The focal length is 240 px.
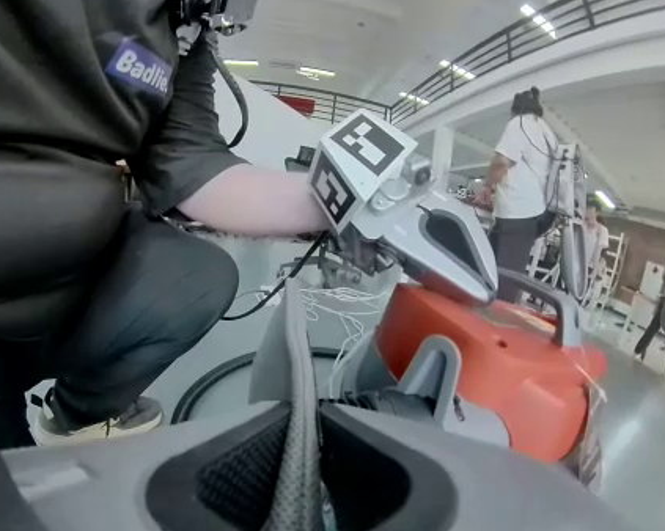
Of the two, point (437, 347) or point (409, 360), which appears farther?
point (409, 360)

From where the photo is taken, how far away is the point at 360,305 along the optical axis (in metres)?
1.367

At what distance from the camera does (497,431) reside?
0.112 meters

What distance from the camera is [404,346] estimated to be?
17.9 cm

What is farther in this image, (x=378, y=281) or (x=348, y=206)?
(x=378, y=281)

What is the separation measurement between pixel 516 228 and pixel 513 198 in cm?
17.2

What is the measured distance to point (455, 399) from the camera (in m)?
0.124

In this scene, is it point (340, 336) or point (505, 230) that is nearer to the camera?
point (340, 336)

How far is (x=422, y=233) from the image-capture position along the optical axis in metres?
0.208

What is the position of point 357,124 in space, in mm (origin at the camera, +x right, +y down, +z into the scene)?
(24, -128, 201)

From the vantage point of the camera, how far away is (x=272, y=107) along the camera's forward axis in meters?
3.529

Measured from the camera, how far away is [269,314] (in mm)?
1065

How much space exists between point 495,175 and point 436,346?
63.33 inches

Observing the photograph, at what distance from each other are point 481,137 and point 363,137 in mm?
5438

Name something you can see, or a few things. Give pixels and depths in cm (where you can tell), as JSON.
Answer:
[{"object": "flat grey dust bag", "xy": [294, 351]}, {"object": "red vacuum cleaner", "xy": [513, 351], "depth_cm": 12.4}]

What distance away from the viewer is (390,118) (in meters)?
5.760

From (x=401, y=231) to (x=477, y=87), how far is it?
396.7cm

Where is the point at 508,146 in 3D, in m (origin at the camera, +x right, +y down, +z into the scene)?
(1.006, -0.680, 1.137)
